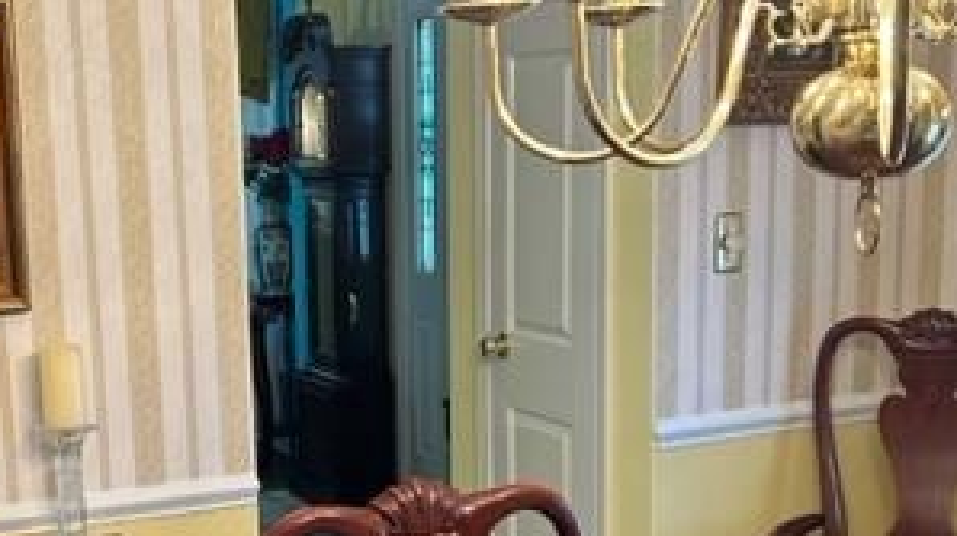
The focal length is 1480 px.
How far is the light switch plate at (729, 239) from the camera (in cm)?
335.7
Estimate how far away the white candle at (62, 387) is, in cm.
277.5
